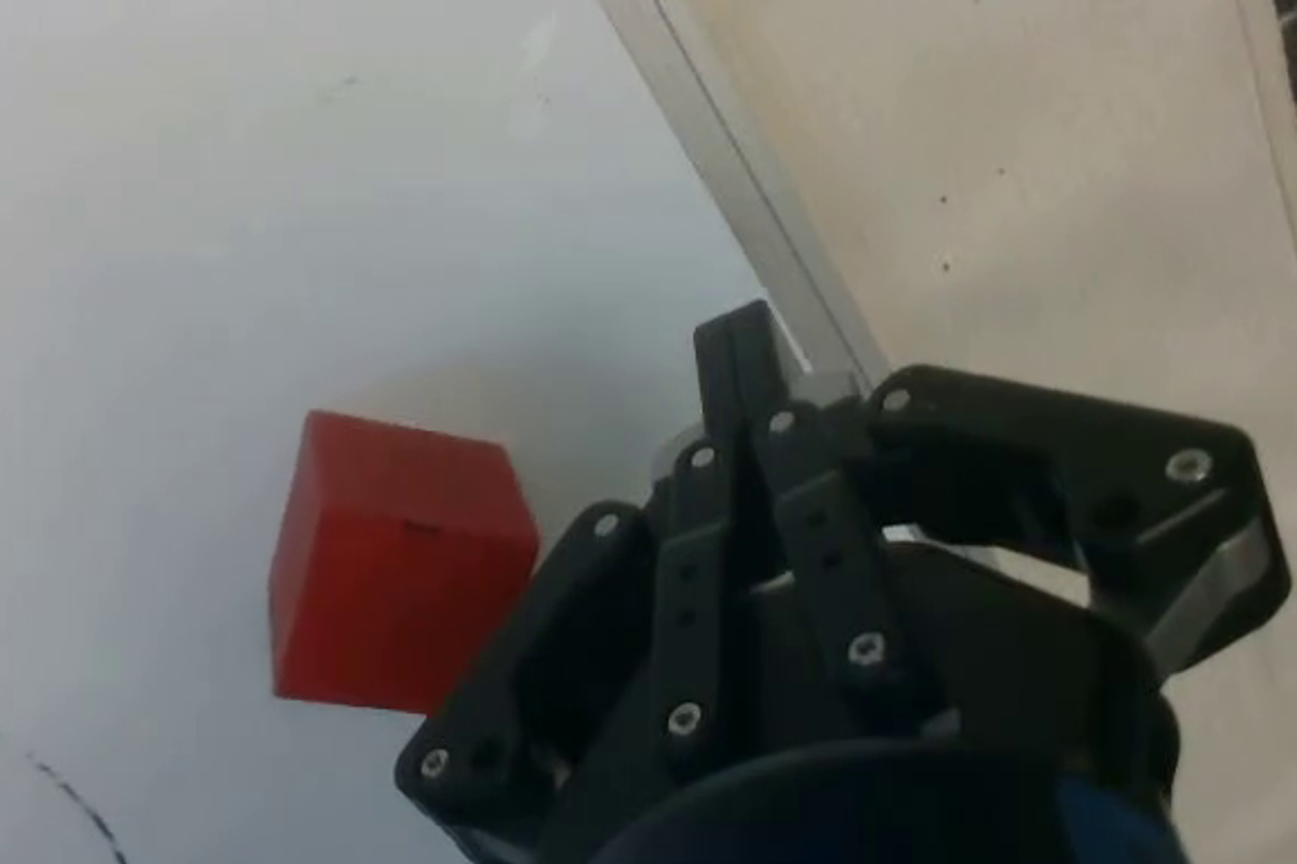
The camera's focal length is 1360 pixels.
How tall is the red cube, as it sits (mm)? I'd say 54 millimetres.
